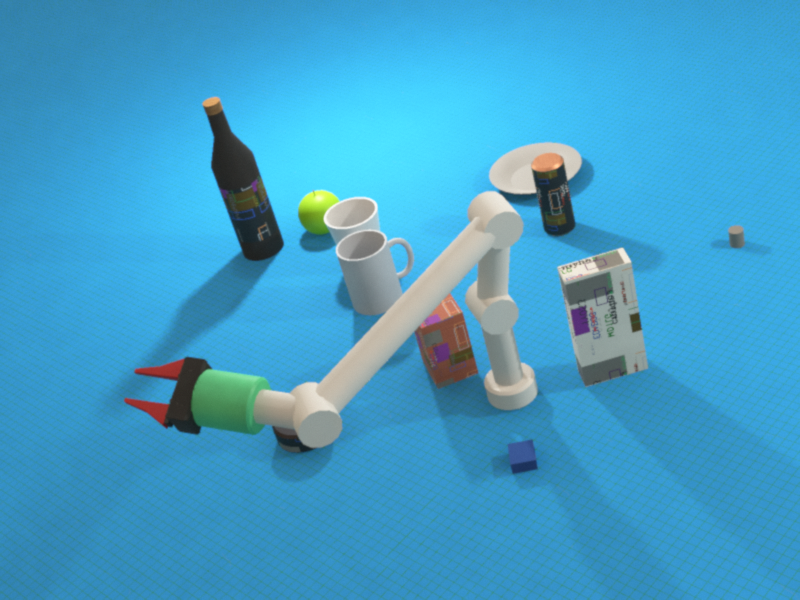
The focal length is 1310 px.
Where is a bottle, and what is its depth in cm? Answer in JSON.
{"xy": [242, 189], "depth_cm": 222.9}
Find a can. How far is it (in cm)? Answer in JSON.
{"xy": [553, 194], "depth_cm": 210.7}
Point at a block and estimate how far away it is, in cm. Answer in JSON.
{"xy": [522, 456], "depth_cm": 174.4}
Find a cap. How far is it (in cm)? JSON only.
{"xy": [736, 236], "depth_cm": 200.9}
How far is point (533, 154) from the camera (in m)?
2.362
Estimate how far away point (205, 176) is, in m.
2.610
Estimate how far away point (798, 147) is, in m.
2.204
